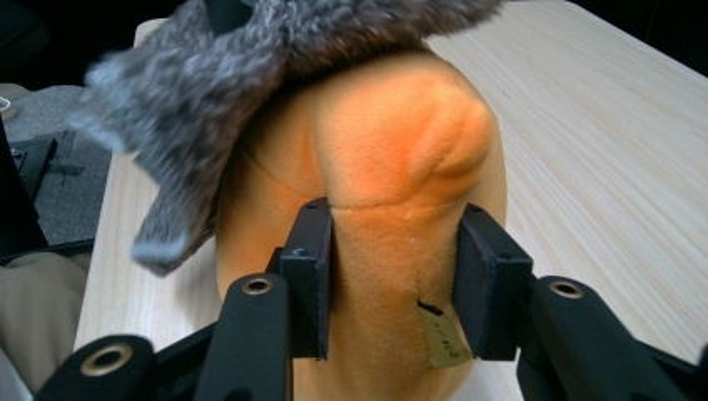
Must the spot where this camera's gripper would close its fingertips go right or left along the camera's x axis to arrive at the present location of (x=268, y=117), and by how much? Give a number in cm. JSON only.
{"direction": "left", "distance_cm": 3.1}

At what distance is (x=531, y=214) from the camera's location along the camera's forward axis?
250mm

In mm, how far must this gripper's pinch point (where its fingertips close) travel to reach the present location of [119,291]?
163

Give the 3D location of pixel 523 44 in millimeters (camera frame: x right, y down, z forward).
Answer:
(205, -189, 436)

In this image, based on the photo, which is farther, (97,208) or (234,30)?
(97,208)

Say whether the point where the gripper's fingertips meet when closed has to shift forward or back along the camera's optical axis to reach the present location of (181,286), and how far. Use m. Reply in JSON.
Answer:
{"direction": "forward", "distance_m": 0.085}

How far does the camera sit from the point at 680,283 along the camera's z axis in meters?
0.220

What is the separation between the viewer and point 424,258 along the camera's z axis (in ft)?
0.278

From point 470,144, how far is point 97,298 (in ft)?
0.676

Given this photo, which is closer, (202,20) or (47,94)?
(202,20)

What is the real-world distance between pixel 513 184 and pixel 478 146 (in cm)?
21.1

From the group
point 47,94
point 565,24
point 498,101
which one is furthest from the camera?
point 47,94

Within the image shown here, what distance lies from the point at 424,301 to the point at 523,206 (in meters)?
0.197

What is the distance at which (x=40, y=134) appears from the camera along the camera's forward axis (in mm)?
1249

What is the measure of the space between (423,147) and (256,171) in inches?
1.84

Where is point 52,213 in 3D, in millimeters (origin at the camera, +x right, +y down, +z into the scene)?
(-864, 36, 1033)

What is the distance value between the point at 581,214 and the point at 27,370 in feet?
1.277

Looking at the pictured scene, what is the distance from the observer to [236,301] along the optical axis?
0.205 ft

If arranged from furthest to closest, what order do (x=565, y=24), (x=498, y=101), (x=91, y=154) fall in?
(x=91, y=154) → (x=565, y=24) → (x=498, y=101)

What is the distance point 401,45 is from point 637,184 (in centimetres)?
28.3

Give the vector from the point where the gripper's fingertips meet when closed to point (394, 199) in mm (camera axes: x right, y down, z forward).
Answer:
(0, -7, -32)

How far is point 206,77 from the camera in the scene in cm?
9.0

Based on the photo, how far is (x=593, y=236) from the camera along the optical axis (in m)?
0.240

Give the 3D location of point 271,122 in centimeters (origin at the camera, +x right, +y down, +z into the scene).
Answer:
(-2.1, -2.0, 9.4)

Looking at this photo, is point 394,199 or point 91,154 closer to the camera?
point 394,199

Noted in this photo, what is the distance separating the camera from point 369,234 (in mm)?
82

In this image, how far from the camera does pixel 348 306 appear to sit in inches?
3.46
